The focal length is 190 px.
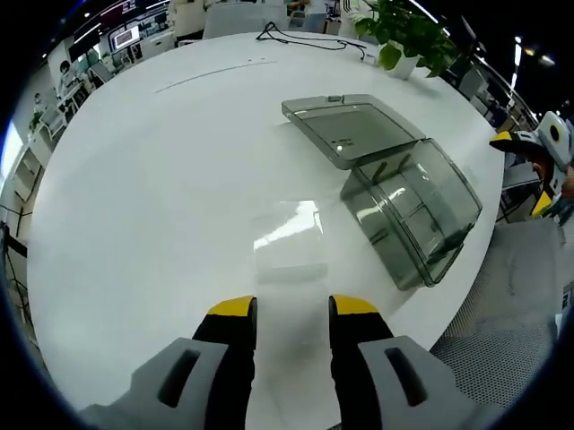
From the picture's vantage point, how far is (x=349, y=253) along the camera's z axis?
15.1 centimetres

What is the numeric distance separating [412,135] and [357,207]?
0.508ft

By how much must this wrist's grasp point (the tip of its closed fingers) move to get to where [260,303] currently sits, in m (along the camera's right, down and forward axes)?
(-0.026, 0.007, 0.011)

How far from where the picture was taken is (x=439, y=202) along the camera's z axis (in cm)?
19.1

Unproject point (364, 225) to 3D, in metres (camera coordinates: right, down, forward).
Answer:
(0.063, 0.010, 0.155)

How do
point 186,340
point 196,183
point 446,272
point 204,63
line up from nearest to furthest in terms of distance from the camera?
point 186,340 → point 446,272 → point 196,183 → point 204,63

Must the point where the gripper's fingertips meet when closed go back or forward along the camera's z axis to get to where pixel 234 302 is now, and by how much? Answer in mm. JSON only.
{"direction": "back", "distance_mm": 18}

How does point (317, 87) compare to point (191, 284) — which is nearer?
point (191, 284)

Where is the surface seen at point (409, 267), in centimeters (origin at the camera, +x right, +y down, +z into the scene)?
(8.7, 3.9, 11.5)

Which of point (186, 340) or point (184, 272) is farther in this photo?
point (184, 272)

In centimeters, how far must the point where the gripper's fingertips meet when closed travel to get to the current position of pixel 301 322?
2.3

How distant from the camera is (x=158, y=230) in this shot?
0.140m

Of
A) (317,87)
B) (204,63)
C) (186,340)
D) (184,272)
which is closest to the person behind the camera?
(186,340)

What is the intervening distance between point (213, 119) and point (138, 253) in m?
0.187

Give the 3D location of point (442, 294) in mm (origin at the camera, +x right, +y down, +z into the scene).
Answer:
(161, 86, 139)

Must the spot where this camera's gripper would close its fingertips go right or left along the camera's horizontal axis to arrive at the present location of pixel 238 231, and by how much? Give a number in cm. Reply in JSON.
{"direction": "left", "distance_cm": 4.7}

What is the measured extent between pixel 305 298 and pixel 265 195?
94 millimetres

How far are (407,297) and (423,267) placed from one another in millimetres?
55

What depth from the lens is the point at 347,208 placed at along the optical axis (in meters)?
0.171

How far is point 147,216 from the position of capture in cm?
14.4

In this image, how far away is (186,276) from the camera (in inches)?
5.01

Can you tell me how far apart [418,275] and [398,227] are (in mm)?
39

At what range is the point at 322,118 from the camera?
19.3 cm

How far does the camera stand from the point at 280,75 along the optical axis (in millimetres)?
295

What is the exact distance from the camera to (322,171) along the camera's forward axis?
7.41 inches

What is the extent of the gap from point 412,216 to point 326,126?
135 mm

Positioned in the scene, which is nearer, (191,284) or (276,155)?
(191,284)
